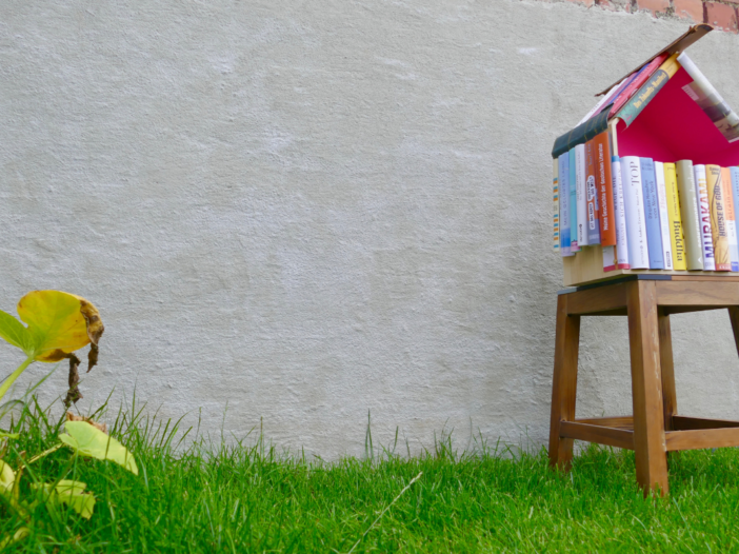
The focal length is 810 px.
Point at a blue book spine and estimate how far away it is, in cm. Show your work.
Pixel: (652, 213)
Edges: (646, 158), (657, 269)
Apparent size = √((657 − 646)² + (269 − 158)²) = 112 px
Actual size ≈ 20.1 cm
Distance from the camera = focal length × actual size ÷ apparent size = 810 × 20.1 ÷ 112 = 145.4 cm
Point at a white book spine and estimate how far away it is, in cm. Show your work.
Pixel: (635, 213)
Edges: (630, 156), (640, 269)
Apparent size = √((640 − 630)² + (269 − 156)²) = 113 px
Actual size ≈ 20.3 cm
Distance from the camera = focal length × actual size ÷ apparent size = 810 × 20.3 ÷ 113 = 145.5 cm
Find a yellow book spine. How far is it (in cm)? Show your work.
Pixel: (675, 218)
Edges: (668, 163), (680, 270)
Apparent size = √((680 − 668)² + (270 − 163)²) = 108 px
Actual size ≈ 19.6 cm
Distance from the camera = focal length × actual size ÷ apparent size = 810 × 19.6 ÷ 108 = 147.0 cm
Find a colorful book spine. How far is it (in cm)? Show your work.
Pixel: (604, 190)
Edges: (601, 133), (608, 245)
Apparent size = √((608 − 601)² + (245 − 133)²) = 112 px
Actual size ≈ 20.4 cm
Distance from the camera = focal length × actual size ÷ apparent size = 810 × 20.4 ÷ 112 = 147.5 cm
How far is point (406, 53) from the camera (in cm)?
179.4
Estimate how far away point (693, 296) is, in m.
1.45
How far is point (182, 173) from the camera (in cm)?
162.8
